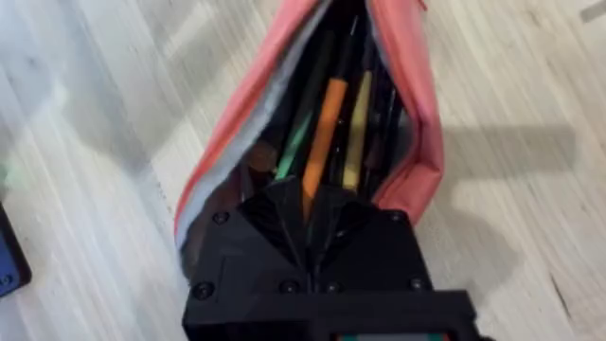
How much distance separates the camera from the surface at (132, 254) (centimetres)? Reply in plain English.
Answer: About 28.1 cm from the camera.
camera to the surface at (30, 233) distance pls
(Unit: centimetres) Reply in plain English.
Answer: The depth is 30.0 cm.
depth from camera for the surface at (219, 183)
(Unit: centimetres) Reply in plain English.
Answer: 17.1 cm.
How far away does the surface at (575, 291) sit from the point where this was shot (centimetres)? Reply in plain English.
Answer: That's 21.7 cm.
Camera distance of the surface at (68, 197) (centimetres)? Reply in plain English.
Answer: Around 29.0 cm.
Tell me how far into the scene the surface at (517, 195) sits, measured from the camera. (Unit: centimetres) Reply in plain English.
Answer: 22.1 cm from the camera.
